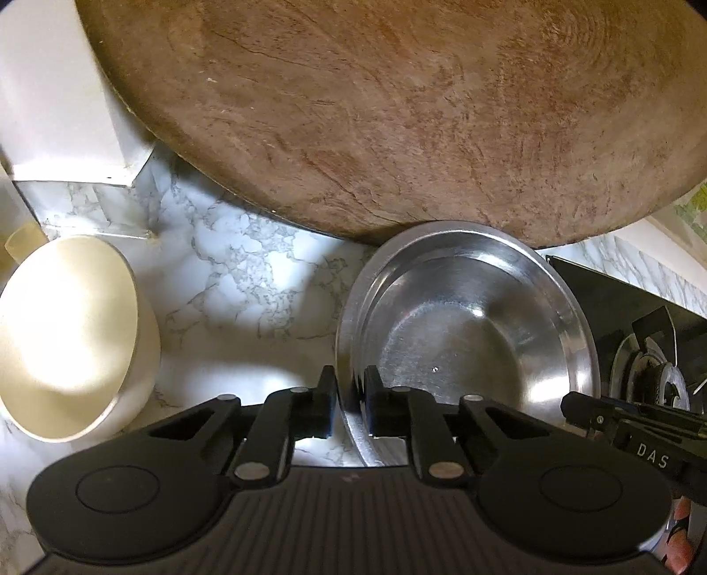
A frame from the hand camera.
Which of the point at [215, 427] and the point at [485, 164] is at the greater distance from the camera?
the point at [485, 164]
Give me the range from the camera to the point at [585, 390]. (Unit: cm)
17.5 cm
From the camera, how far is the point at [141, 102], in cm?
11.7 cm
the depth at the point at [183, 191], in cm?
23.4 cm
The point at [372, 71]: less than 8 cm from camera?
no
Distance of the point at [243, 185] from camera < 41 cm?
yes
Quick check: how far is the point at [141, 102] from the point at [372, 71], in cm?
11.1 cm
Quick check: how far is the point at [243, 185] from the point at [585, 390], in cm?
25.7 cm
